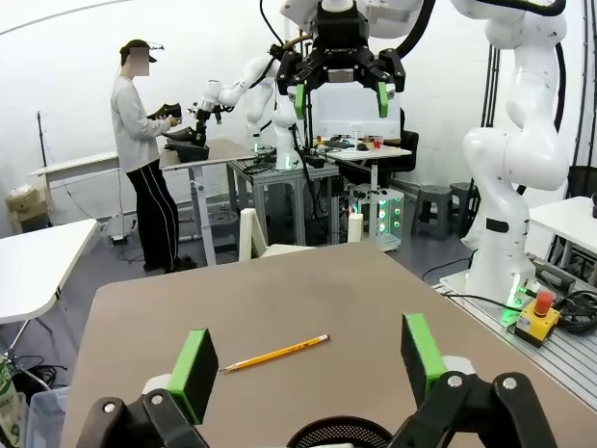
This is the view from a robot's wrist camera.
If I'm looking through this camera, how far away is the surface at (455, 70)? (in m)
2.965 metres

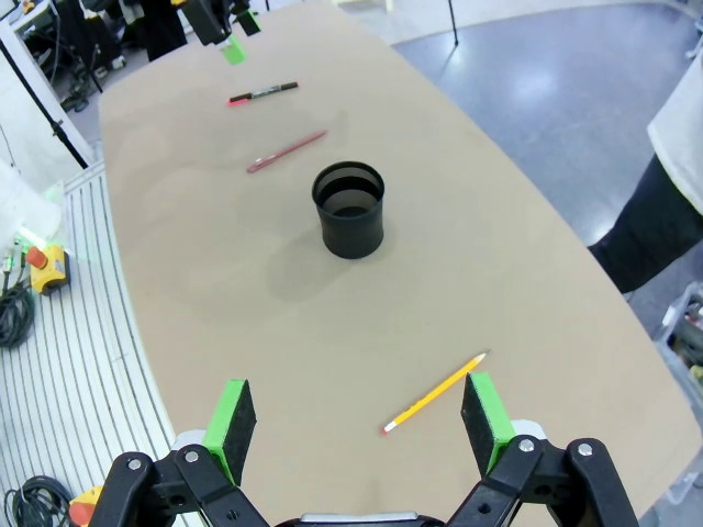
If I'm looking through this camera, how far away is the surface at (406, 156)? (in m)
0.587 metres

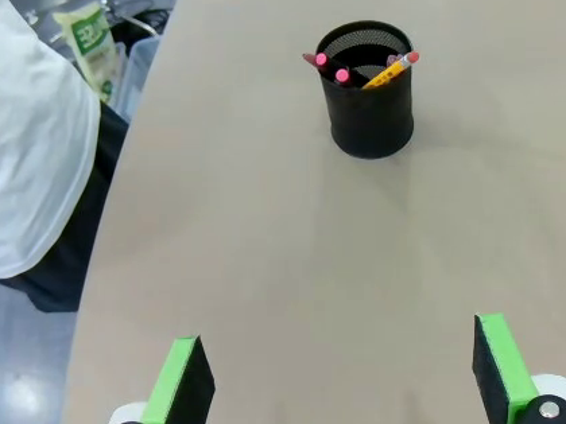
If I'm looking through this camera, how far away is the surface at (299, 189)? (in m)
0.460 metres

